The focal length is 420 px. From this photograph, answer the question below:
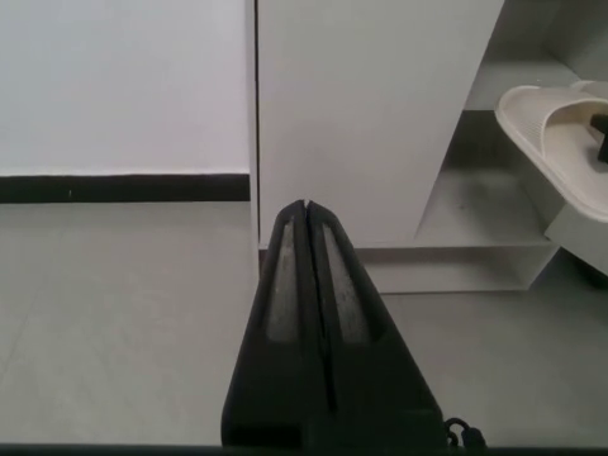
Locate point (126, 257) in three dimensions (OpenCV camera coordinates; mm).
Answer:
(-288, 48, 633)

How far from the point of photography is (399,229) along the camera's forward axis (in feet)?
1.75

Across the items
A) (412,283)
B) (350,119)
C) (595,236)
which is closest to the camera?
(350,119)

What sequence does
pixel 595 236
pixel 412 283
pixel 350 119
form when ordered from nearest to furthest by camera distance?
pixel 350 119
pixel 595 236
pixel 412 283

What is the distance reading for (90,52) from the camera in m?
0.54

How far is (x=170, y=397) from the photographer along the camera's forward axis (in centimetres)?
50.4

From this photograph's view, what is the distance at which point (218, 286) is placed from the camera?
0.62 meters

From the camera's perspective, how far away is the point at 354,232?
1.727 feet

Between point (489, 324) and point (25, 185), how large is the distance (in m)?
0.79

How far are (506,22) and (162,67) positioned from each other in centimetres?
47.7

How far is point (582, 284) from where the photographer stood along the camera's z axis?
69.9 centimetres

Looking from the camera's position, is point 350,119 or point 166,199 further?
point 166,199

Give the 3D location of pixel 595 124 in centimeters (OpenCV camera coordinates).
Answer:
(24.1, -8.6, 35.6)

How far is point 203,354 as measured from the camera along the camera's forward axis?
0.55m

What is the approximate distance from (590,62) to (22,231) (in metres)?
0.85

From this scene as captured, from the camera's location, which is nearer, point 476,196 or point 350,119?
point 350,119

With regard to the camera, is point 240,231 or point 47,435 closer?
point 47,435

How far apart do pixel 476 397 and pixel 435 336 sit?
94mm

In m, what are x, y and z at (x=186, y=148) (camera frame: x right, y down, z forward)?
(-0.196, -0.130, 0.663)

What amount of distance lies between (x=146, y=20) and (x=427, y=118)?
0.39 metres

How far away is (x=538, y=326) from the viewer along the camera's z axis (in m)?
0.64

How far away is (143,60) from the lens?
56.0cm

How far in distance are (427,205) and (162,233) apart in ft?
1.39
